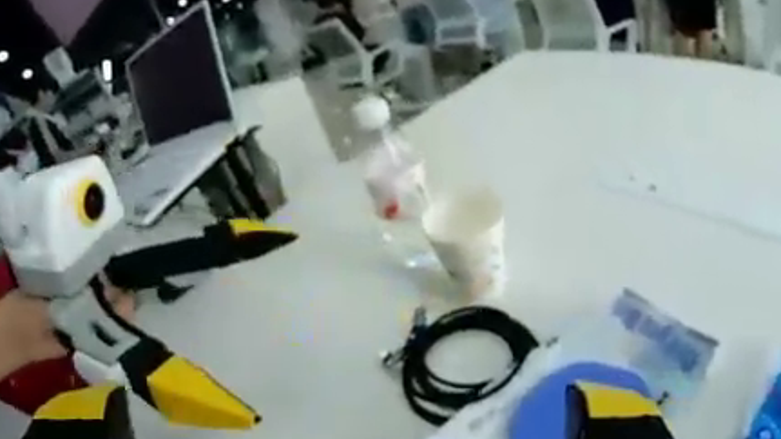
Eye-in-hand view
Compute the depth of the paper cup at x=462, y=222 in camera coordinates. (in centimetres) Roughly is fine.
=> 34 centimetres
